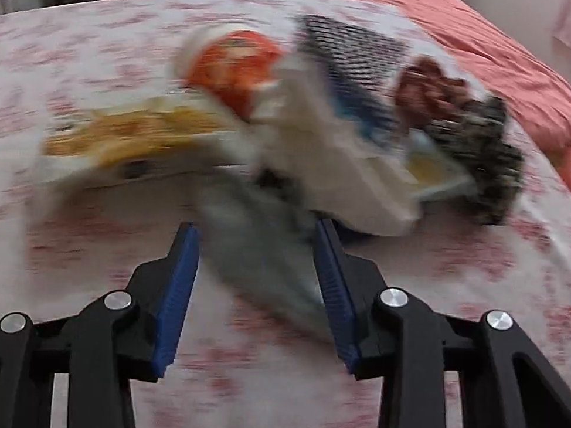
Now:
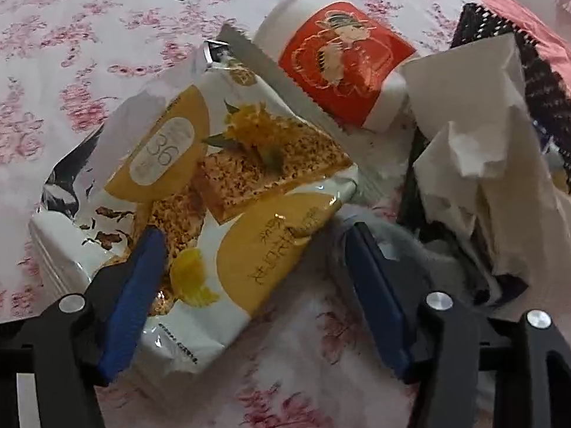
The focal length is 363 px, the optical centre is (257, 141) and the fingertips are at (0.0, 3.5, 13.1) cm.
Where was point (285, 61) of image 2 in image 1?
[195, 73]
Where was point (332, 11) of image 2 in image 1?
[234, 37]
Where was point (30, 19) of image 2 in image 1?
[31, 44]
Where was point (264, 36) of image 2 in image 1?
[182, 57]
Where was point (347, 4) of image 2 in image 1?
[250, 32]
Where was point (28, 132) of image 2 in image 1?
[24, 117]
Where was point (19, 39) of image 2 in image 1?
[21, 59]
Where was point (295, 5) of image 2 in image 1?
[202, 38]
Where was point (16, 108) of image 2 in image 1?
[17, 103]
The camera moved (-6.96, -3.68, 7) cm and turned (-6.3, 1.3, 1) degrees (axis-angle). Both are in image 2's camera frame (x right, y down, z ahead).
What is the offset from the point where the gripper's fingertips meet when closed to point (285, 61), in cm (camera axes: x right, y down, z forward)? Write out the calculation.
Same point in image 1: (195, 73)
Lens distortion: small
With the camera's turn undone = (195, 73) rotated by (6.3, -1.3, -1) degrees = (183, 31)
Disparity in x = 183 - 285 = -102 px
Pixels from centre = 183 - 257 = -74 px
Depth = (focal length · move right - pixels from centre · move ahead) / disparity = (363 · (-6.96) - (-74) · 7) / (-102) = (-2526.48 - (-518)) / (-102) = -2008.48 / (-102) = 19.7 cm
Right of the camera = (x - centre x) · depth / focal length = (285 - 257) · 19.7 / 363 = 1.5 cm
Down from the camera = (y - centre y) · depth / focal length = (61 - 141) · 19.7 / 363 = -4.3 cm
Offset = (right, down, depth) - fingertips = (1.5, -4.3, 19.7) - (0.0, 3.5, 13.1) = (1.5, -7.8, 6.6) cm
Would the fingertips close on that exact spot? no
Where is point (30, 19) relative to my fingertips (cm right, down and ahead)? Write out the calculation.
Same point in image 1: (31, 44)
Lens distortion: too large to triangulate
Estimated depth ≈ 24.6 cm
Right of the camera ≈ -18.9 cm
Down from the camera ≈ -10.2 cm
Offset = (right, down, depth) - fingertips = (-18.9, -10.2, 24.6) - (0.0, 3.5, 13.1) = (-18.9, -13.7, 11.5) cm
Would the fingertips close on that exact spot? no
